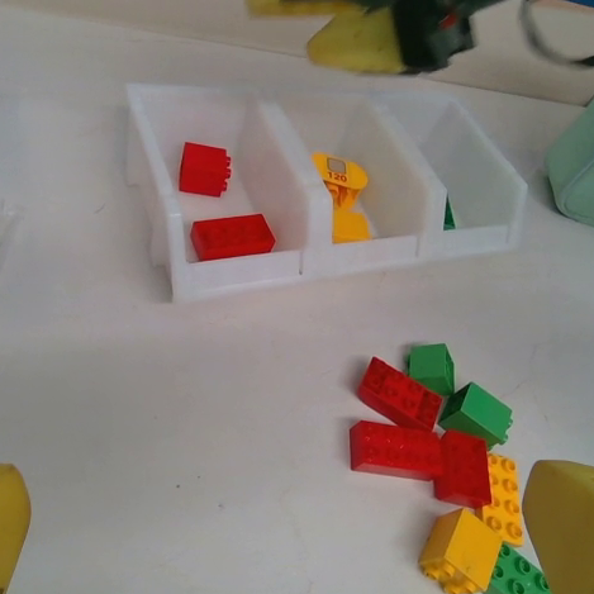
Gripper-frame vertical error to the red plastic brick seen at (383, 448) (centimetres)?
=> It's 17.1 cm down.
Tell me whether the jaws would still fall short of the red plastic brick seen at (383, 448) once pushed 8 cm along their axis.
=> Yes.
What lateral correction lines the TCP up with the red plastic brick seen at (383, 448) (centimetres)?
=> Around 7.9 cm to the right.
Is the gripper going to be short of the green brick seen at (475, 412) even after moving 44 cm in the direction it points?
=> No.
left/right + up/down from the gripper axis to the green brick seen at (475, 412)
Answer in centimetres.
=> Shift 15.4 cm to the right and 16.4 cm down.
